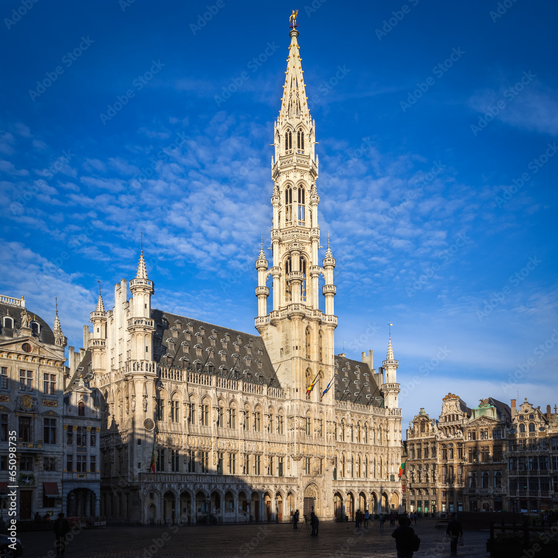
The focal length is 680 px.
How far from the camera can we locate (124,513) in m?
72.1

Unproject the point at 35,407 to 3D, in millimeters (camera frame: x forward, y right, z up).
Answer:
(61344, -21972, -11579)

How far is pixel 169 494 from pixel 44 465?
56.3ft

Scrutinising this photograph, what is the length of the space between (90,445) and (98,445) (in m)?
1.03

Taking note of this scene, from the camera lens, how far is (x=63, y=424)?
6419 cm

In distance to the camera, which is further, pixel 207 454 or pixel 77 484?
pixel 207 454

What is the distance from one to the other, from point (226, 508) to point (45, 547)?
4459 centimetres

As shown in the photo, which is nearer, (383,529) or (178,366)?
(383,529)

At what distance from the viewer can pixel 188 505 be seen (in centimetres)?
7569

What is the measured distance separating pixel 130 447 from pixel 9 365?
18292 mm

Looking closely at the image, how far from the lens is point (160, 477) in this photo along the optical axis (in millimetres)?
72938

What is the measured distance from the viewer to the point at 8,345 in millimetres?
59875

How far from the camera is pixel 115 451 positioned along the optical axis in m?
75.4

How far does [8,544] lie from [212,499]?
53.1 metres

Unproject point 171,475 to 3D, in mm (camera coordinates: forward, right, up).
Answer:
(74062, -11726, -21411)

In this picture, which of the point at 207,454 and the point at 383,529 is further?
the point at 207,454

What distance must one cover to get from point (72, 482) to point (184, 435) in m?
15.6

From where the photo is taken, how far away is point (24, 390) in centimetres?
6066

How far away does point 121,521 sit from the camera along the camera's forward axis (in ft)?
235

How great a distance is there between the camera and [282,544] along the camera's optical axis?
41.0 m

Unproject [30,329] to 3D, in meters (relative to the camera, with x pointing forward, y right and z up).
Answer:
(61.81, -22.65, -4.60)
